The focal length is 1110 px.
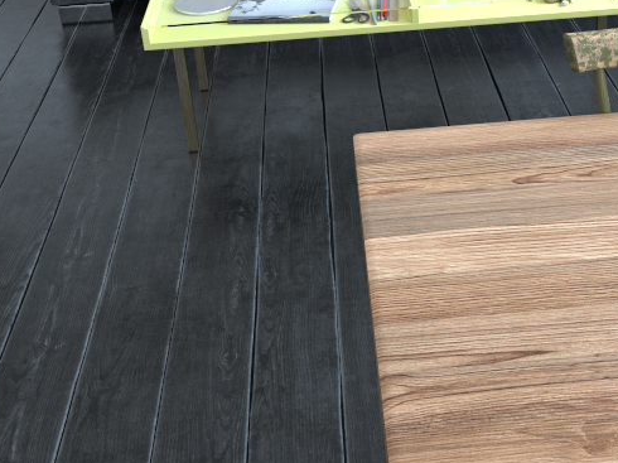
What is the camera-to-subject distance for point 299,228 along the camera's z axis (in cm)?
269

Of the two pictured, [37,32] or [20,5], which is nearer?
[37,32]

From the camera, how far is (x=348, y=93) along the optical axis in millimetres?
3359

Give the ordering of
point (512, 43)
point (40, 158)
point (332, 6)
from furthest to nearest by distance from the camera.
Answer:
point (332, 6), point (512, 43), point (40, 158)

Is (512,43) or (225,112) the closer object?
(225,112)

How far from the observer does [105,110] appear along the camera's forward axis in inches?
134

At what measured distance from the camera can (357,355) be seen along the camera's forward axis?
2.25 metres

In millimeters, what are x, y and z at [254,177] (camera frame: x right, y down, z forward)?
(-142, -144, 2940)

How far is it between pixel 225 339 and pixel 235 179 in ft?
2.32

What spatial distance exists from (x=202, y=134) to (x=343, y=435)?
1350 millimetres

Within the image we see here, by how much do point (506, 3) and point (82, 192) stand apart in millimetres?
1224

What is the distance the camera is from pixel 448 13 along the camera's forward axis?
288cm

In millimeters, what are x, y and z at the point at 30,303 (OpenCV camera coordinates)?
(-607, 155, 2521)

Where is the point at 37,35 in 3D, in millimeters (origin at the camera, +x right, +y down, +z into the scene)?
(-962, -698, 4019)

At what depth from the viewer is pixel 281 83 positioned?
11.4 ft

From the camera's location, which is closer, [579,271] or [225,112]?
[579,271]

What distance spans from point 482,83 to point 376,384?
1447 mm

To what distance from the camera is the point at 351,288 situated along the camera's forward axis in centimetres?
245

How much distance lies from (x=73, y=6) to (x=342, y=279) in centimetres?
204

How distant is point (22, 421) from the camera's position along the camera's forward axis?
7.13 ft

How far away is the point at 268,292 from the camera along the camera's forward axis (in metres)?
2.47

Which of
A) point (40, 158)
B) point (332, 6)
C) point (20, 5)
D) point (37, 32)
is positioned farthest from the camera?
point (332, 6)

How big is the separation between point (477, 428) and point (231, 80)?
2.66 meters
